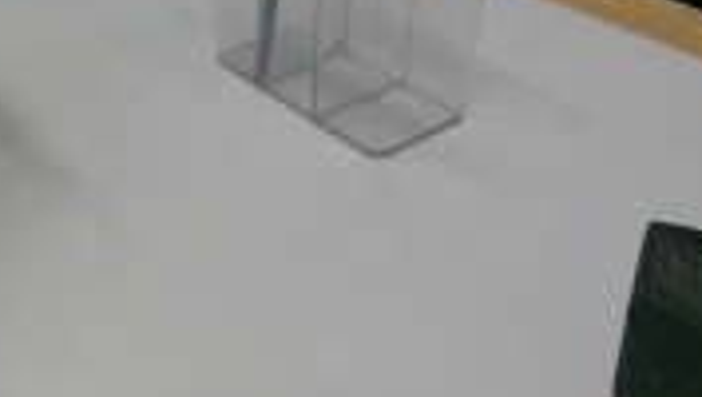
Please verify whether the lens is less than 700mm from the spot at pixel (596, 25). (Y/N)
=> Y
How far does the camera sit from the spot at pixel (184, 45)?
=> 47.5cm, roughly.
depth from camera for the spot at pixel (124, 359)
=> The depth is 28.8cm.
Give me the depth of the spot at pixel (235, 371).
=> Around 28.7cm.
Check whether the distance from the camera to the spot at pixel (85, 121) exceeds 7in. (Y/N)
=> Y
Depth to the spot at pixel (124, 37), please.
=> Estimated at 48.1cm.
